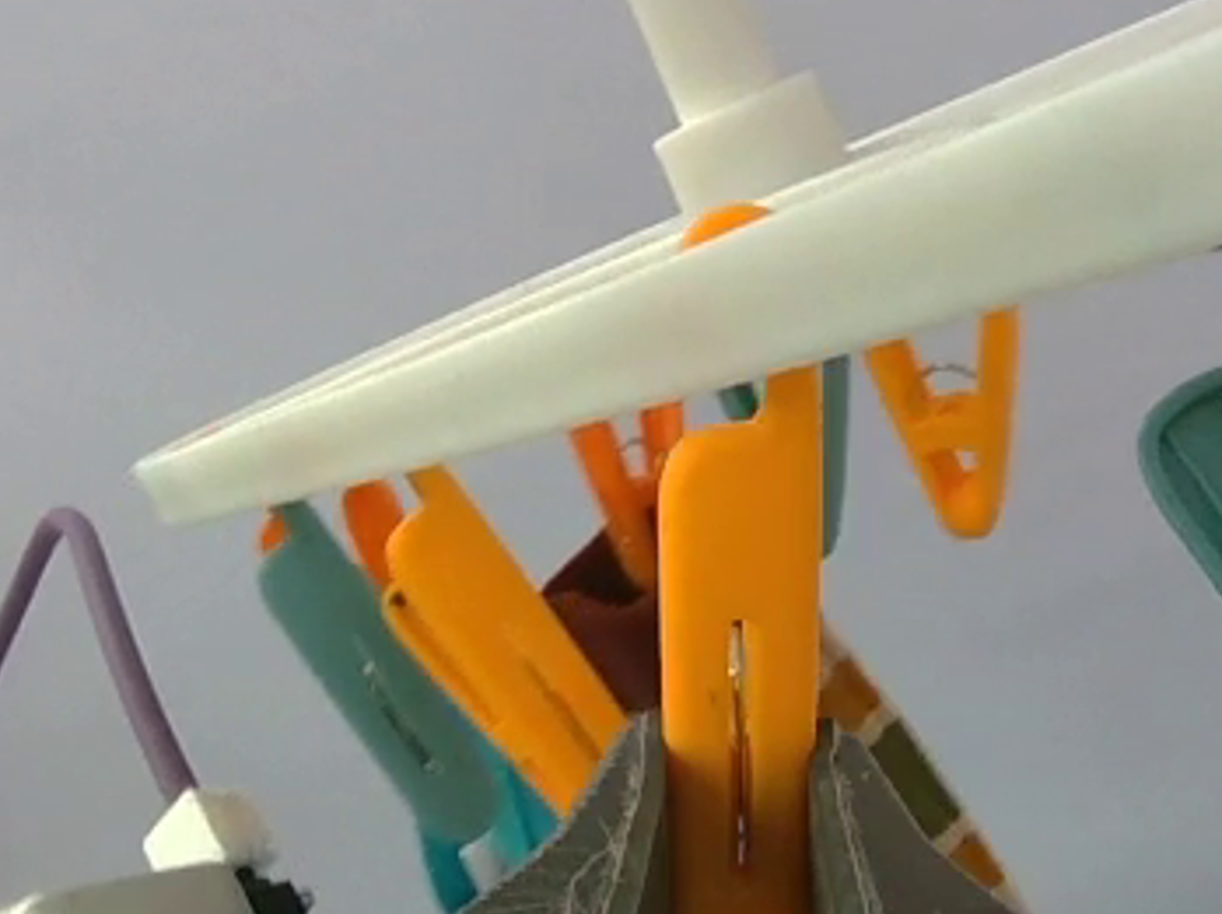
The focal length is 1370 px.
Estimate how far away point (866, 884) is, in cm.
9.8
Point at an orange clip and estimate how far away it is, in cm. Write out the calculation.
Pixel: (740, 492)
Edge pixels: (663, 677), (817, 677)
Size in the image = 817 − 663 = 154 px
Physical size ≈ 1.5 cm
Distance from the camera = focal length × physical size ÷ size in the image = 1370 × 1.5 ÷ 154 = 13.3 cm
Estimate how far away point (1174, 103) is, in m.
0.097
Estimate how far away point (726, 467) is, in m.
0.126
